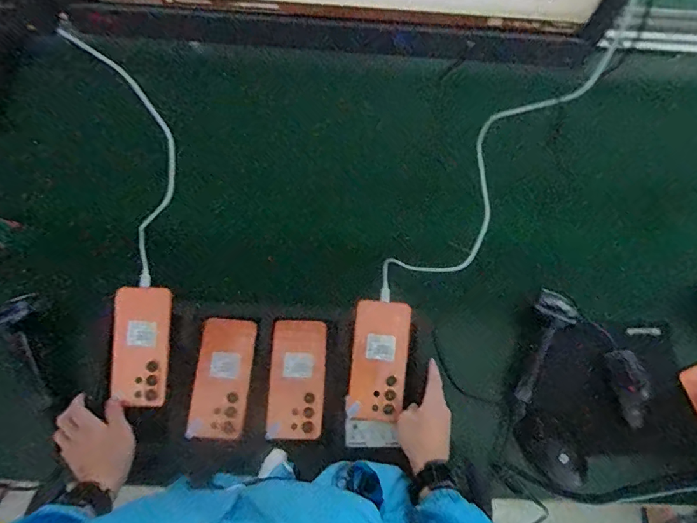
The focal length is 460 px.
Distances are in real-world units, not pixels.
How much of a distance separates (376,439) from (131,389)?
35.3cm

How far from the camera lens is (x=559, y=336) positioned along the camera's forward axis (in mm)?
645

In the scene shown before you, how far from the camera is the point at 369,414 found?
65.3cm

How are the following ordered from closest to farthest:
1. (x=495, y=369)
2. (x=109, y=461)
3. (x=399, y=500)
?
(x=399, y=500) < (x=109, y=461) < (x=495, y=369)

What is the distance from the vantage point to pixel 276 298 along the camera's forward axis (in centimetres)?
69.8

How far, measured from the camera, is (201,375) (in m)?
0.677

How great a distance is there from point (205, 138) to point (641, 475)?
75.9cm

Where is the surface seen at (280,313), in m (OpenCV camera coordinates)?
(-0.100, 0.079, 0.694)

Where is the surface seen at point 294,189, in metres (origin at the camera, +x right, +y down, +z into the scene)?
(-0.076, -0.100, 0.681)

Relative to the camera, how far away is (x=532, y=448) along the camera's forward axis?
628mm

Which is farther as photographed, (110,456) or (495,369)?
(495,369)

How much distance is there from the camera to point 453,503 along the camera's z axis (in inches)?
18.82

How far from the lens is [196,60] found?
1.790ft

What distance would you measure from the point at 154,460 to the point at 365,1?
61.1 cm

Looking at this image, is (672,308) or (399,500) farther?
(672,308)

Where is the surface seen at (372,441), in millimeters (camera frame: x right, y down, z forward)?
(35, 258, 646)

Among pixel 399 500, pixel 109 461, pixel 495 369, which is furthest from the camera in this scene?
pixel 495 369

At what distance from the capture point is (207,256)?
2.284ft

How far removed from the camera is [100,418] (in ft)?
2.105

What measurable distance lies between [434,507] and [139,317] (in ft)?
1.564

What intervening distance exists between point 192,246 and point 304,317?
0.190 metres

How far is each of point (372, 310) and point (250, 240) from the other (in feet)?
0.677
